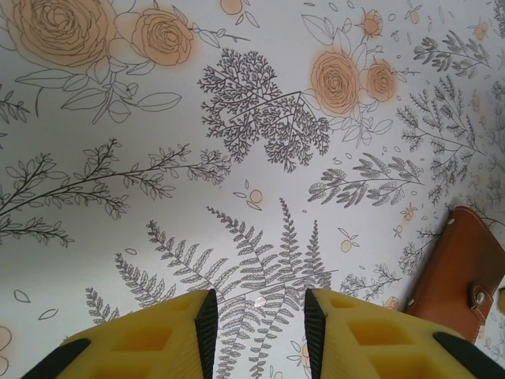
* **finger-to-card holder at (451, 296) gap:** 7.8 inches
